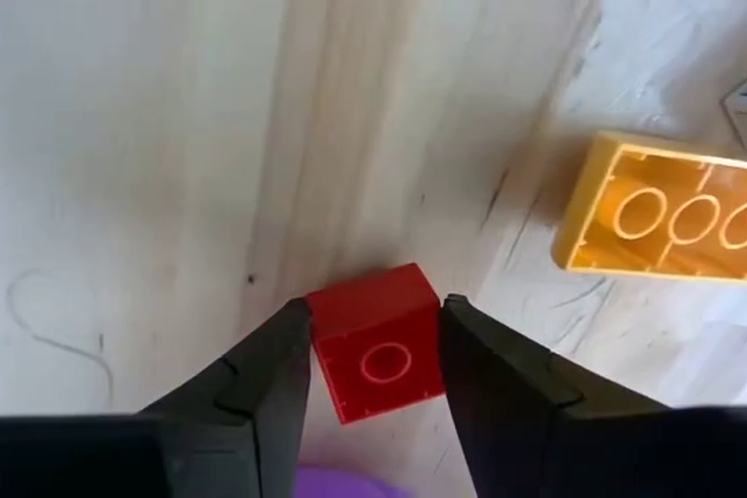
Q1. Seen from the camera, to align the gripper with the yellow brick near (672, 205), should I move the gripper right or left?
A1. right

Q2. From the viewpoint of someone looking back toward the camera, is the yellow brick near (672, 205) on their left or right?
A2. left

